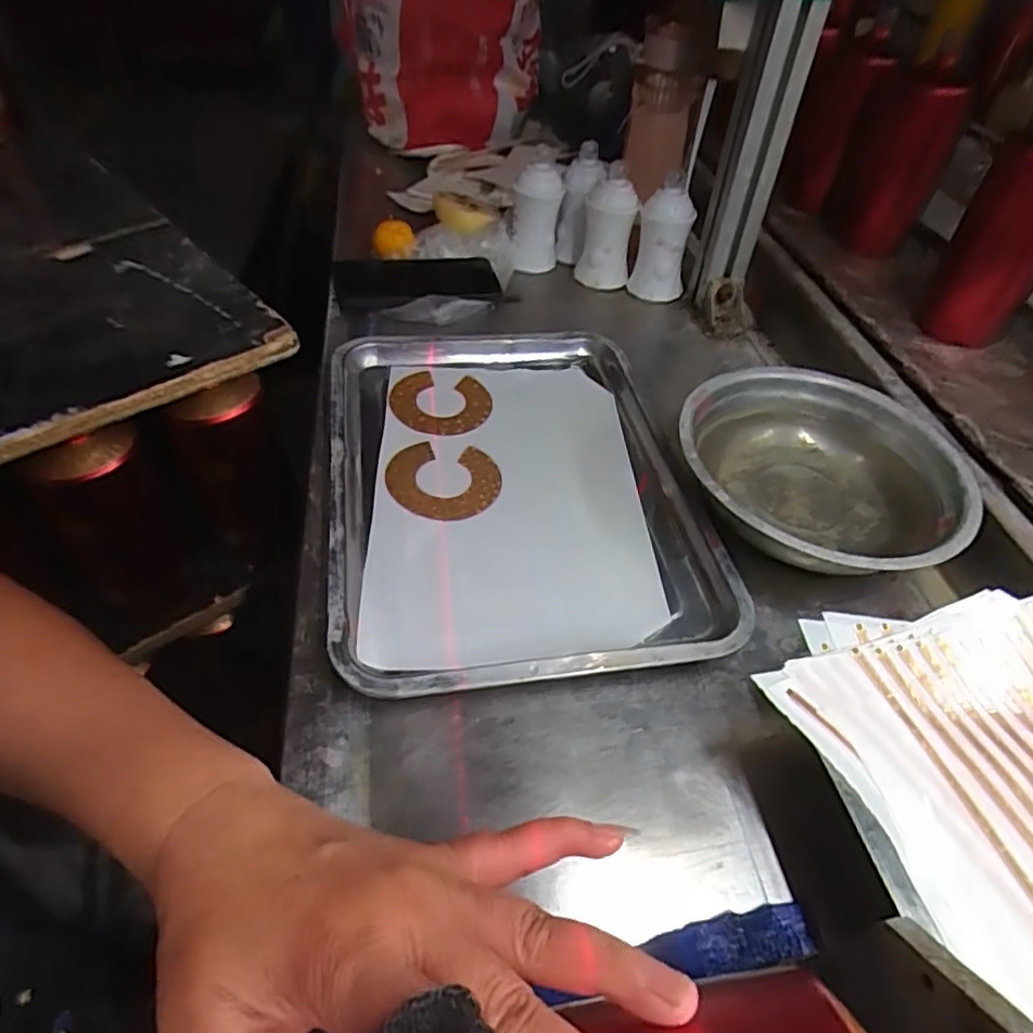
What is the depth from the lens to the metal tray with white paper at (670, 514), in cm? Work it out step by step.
Edges: (326, 604), (754, 604)
True size across the line of sight ≈ 31.4 cm
Size in pixels = 754 - 326 = 428 px
Focal length ≈ 650 px
Depth = focal length · true size / size in pixels = 650 · 31.4 / 428 = 47.7 cm
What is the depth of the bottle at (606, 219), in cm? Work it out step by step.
Edges: (619, 163), (598, 291)
True size across the line of sight ≈ 13.8 cm
Size in pixels = √((619 - 598)² + (291 - 163)²) = 130 px
Depth = focal length · true size / size in pixels = 650 · 13.8 / 130 = 69.0 cm
